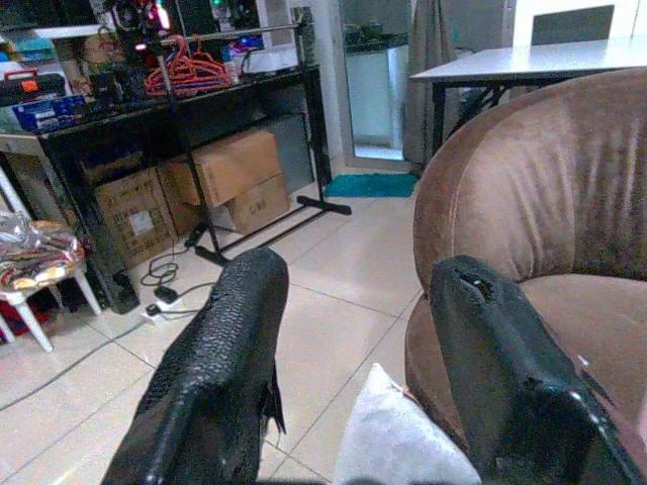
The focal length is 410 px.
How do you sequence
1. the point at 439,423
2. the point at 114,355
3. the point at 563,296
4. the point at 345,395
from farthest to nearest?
the point at 114,355, the point at 345,395, the point at 563,296, the point at 439,423

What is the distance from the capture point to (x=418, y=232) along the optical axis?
0.756 meters

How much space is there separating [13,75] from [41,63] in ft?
0.442

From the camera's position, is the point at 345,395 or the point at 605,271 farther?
the point at 345,395

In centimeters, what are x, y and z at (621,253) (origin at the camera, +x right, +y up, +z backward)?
(55.8, -1.9, -78.5)

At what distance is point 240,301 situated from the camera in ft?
0.240

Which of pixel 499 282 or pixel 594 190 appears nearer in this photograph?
pixel 499 282

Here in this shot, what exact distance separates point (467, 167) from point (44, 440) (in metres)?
1.255

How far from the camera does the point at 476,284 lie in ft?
0.259

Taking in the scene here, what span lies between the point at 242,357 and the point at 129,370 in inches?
55.62

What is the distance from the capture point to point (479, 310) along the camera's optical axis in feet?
0.242

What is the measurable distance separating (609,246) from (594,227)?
0.045 meters

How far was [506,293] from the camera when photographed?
0.241 ft

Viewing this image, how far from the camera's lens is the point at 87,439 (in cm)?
107.3

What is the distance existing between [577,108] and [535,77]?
0.717 ft

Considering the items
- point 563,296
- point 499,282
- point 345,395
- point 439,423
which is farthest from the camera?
point 345,395

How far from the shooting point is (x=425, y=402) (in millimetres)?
653

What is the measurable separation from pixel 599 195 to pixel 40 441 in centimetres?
145.4

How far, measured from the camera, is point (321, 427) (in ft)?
3.367

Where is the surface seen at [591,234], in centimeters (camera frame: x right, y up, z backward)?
(50.8, 1.6, -79.4)

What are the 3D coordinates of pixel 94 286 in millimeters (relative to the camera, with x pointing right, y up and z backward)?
(-901, -166, -1562)

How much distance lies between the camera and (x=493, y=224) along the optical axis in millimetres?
744

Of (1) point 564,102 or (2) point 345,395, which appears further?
(2) point 345,395
